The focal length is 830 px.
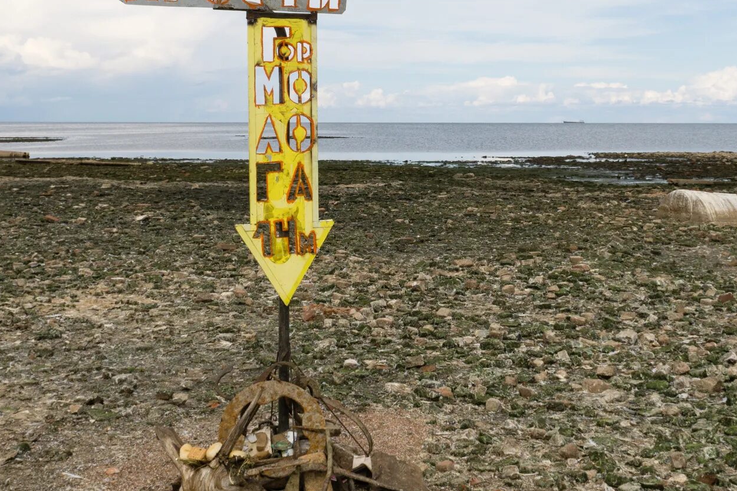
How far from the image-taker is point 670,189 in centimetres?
3291

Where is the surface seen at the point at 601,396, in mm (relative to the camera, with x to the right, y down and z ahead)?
(2327, 1491, 8579)

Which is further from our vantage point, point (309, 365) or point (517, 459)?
point (309, 365)

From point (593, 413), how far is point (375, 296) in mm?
5286

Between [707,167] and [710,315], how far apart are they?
41775 mm

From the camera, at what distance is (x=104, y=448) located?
7.27m

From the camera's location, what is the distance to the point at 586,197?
28499 mm

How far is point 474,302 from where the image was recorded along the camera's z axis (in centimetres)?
1250

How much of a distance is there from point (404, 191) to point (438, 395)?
2163cm

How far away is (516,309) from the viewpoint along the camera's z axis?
473 inches

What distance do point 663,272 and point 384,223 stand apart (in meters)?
7.92

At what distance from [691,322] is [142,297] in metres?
7.89

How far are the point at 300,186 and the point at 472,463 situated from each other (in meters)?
2.80

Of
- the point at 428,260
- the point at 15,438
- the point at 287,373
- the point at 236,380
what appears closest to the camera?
the point at 287,373

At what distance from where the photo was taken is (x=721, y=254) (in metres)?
16.3

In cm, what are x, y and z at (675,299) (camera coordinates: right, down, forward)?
(449, 77, 1245)

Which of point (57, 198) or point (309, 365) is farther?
point (57, 198)

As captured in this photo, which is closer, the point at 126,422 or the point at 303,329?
the point at 126,422

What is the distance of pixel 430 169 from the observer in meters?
44.3

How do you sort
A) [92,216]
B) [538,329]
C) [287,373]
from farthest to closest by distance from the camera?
[92,216] > [538,329] > [287,373]

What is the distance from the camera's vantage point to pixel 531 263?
1536 centimetres

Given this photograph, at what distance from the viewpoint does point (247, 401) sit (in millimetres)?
5932

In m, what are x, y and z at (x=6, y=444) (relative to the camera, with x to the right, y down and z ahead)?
(-3.12, 1.70, 7.30)
